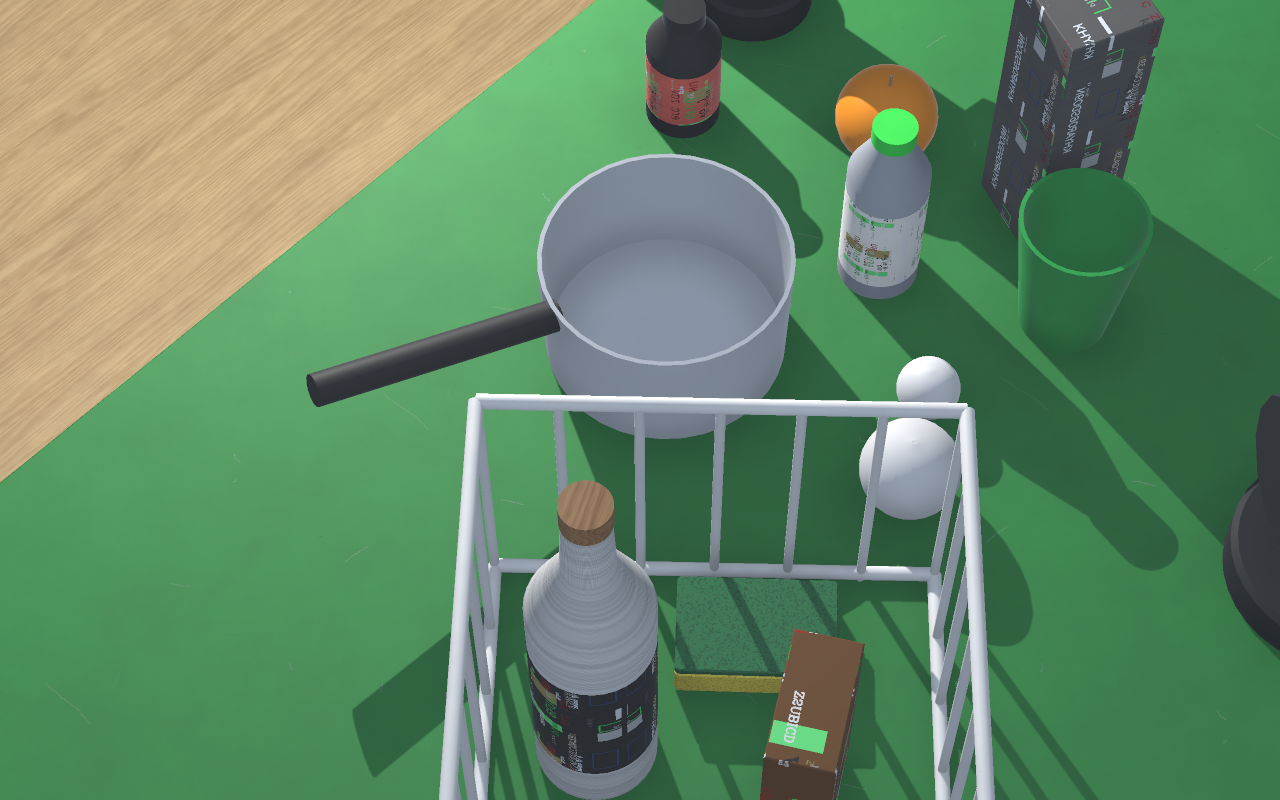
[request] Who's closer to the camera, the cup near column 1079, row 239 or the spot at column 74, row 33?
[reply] The cup near column 1079, row 239.
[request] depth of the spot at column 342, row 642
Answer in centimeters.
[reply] About 161 cm.
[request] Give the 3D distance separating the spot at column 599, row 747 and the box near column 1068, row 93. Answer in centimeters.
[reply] About 52 cm.
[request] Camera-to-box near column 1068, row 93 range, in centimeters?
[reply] About 161 cm.
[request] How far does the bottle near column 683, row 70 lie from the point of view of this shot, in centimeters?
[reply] About 176 cm.
